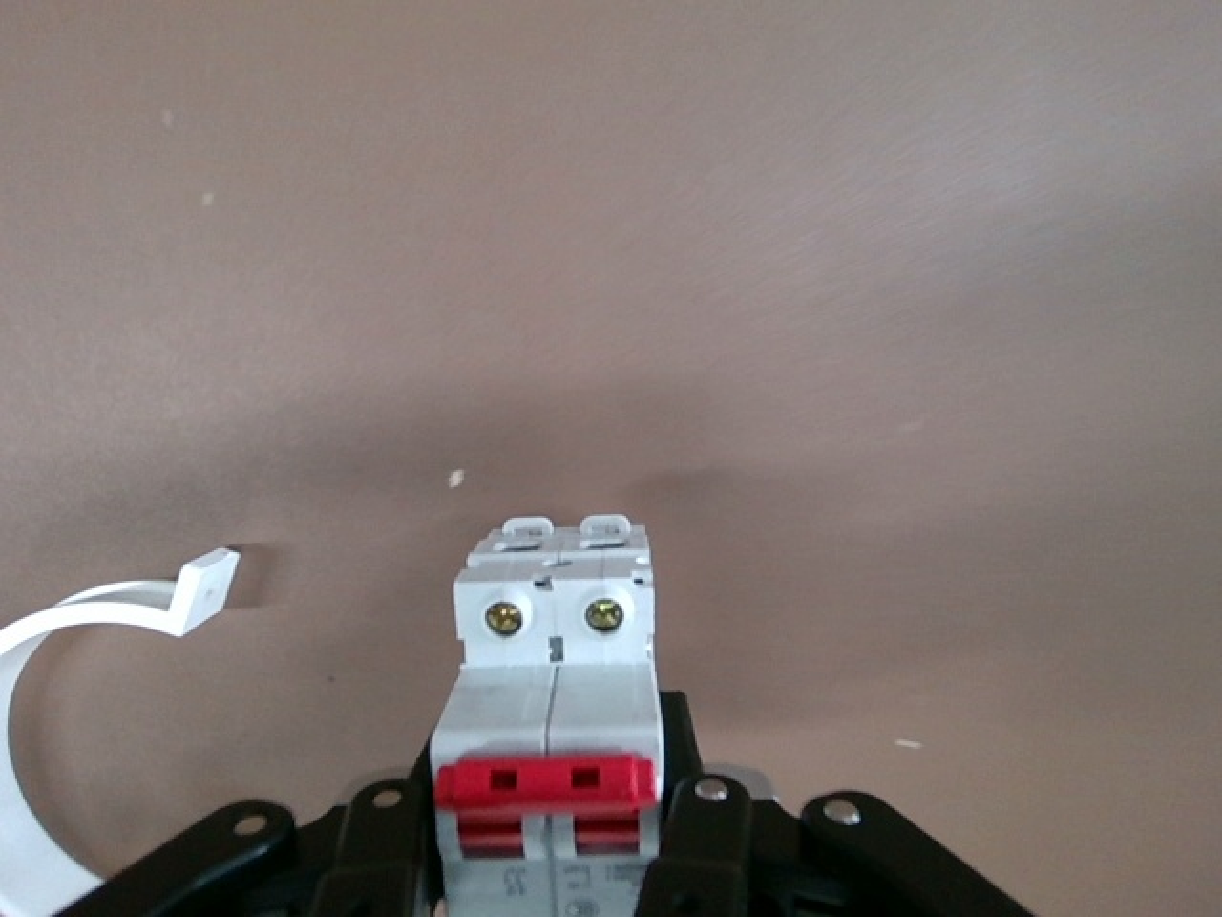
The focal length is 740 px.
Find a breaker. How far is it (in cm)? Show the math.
Location: (545, 749)
Edge pixels: (442, 716), (659, 716)
Size in the image = 659 − 442 = 217 px
Physical size ≈ 3.7 cm
Depth = focal length × physical size / size in the image = 740 × 3.7 / 217 = 12.6 cm
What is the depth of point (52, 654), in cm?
22.8
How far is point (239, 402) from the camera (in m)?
0.210
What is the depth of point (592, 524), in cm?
17.4
